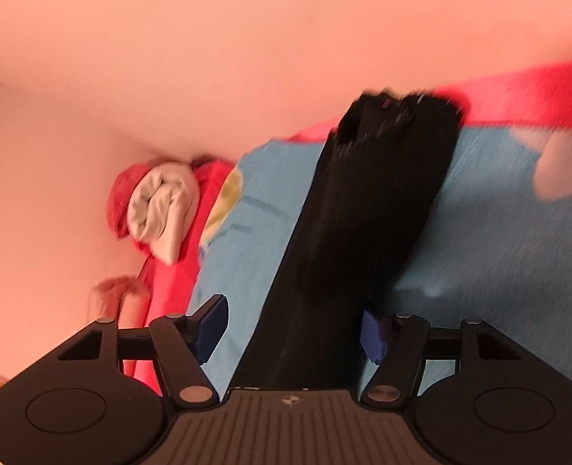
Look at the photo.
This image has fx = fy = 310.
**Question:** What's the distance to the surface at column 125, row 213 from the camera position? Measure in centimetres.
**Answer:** 115.4

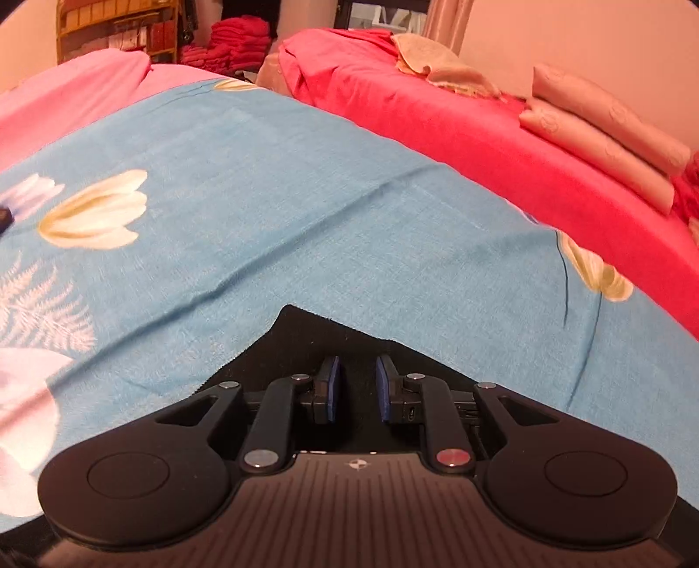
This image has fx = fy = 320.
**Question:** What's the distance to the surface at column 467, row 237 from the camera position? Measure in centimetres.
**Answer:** 25.7

